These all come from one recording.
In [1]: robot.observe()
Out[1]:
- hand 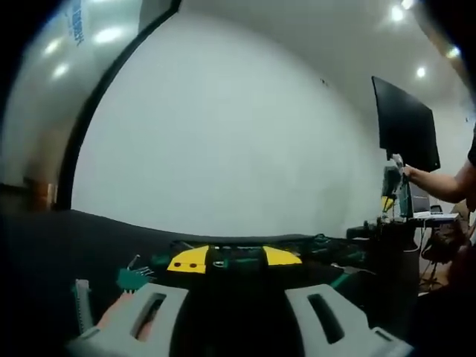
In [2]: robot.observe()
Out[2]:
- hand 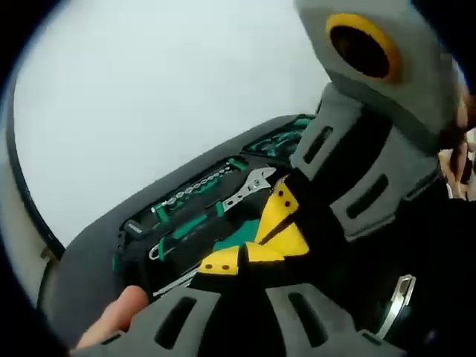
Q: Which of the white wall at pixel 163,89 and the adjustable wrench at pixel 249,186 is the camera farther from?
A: The white wall
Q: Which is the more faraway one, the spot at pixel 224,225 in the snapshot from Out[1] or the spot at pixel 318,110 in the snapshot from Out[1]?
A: The spot at pixel 318,110 in the snapshot from Out[1]
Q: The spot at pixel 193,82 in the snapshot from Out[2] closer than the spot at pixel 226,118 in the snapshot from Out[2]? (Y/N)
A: Y
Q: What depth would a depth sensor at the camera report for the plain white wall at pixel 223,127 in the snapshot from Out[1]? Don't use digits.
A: Twenty-nine inches
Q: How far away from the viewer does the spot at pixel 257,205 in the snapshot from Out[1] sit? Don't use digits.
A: Thirty inches
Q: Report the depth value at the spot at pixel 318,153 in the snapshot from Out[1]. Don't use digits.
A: Forty-one inches
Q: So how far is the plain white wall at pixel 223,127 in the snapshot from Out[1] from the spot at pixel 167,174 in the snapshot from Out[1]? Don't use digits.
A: Fourteen inches
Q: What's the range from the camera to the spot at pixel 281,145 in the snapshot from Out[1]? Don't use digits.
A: Thirty-five inches
